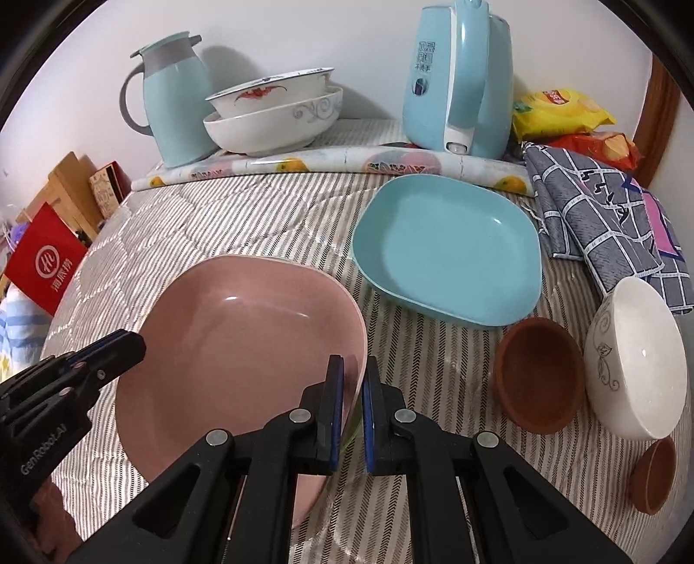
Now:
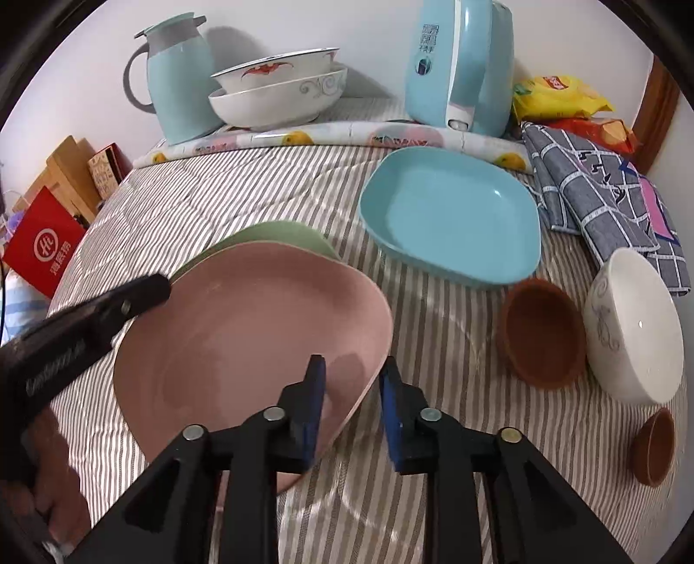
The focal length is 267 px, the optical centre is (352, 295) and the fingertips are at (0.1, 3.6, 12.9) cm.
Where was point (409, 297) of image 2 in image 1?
[403, 340]
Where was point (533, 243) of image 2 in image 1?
[534, 276]
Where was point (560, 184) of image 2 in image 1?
[562, 209]
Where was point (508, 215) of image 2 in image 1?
[508, 246]
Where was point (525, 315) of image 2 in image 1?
[523, 354]
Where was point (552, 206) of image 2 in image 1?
[554, 232]
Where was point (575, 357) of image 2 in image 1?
[574, 395]
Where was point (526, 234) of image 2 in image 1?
[527, 266]
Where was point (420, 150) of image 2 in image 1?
[416, 178]
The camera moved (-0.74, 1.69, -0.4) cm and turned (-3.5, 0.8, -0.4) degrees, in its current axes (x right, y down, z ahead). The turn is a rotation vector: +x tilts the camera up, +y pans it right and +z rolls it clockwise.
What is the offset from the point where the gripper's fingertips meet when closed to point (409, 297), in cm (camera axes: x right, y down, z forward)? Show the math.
Same point in image 1: (403, 340)
Lens distortion: small
Corrected for the turn = (403, 340) rotated by (3.5, -0.8, 0.4) degrees = (398, 324)
Parallax in y = 324 − 297 = 27 px
Pixels from centre = 324 − 295 = 29 px
Depth = (focal length × move down − pixels from centre × move ahead) ÷ parallax = (267 × 1.69 − 29 × (-0.4)) ÷ 27 = (451.23 − (-11.6)) ÷ 27 = 462.83 ÷ 27 = 17.1 cm
Right of the camera = (x − centre x) × depth ÷ focal length = (409 − 352) × 17.1 ÷ 267 = 3.7 cm
Down from the camera = (y − centre y) × depth ÷ focal length = (297 − 295) × 17.1 ÷ 267 = 0.1 cm
From the fingertips = (right, down, depth) − fingertips = (3.7, 0.1, 17.1) − (0.1, 3.6, 12.9) = (3.6, -3.5, 4.2) cm
Between the fingers? no
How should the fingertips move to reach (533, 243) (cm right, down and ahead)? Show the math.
Same point in image 1: (534, 276)
Lens distortion: too large to triangulate
Depth by eye ≈ 16.6 cm
Right of the camera ≈ 13.7 cm
Down from the camera ≈ -3.9 cm
From the fingertips = (right, down, depth) − fingertips = (13.7, -3.9, 16.6) − (0.1, 3.6, 12.9) = (13.6, -7.5, 3.7) cm
Between the fingers? no
